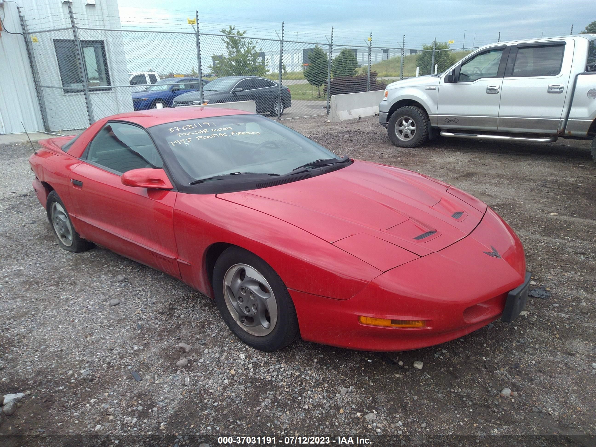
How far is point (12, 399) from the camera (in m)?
2.260
